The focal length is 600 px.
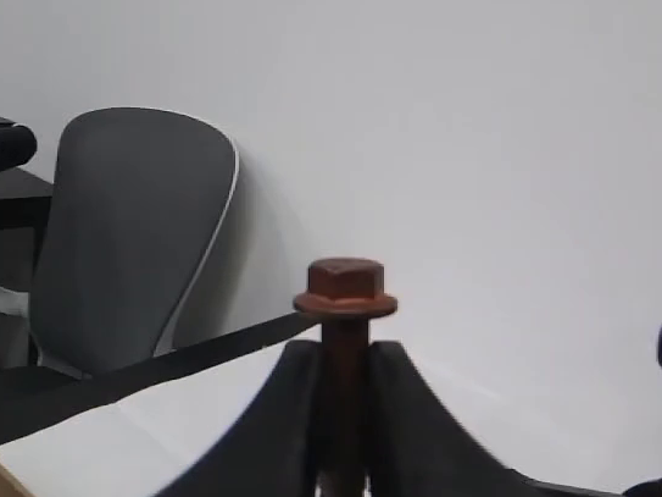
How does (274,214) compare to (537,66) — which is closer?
(537,66)

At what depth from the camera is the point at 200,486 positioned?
70 mm

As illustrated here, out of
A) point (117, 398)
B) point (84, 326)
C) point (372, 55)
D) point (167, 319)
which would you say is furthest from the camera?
point (84, 326)

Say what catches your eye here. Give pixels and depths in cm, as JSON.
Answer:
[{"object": "bolt", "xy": [346, 310], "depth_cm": 10.6}]

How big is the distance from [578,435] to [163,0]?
3.139 ft

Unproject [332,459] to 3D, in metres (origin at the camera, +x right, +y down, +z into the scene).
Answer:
(0.000, 0.038, 0.111)

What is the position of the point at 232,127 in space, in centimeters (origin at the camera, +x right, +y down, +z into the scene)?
(-17.0, -20.8, 103.0)

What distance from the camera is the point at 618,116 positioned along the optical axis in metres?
0.69

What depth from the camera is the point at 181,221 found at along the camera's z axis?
0.99 metres

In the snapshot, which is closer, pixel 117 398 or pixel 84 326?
pixel 117 398

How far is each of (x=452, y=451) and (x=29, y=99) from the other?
59.81 inches

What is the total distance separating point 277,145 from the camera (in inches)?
38.52

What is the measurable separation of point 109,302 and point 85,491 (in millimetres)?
580

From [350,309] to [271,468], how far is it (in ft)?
0.12

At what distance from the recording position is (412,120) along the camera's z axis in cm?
83.0

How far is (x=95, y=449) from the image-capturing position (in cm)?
58.5

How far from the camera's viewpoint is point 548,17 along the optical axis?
0.71 m

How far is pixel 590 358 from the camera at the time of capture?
740 mm
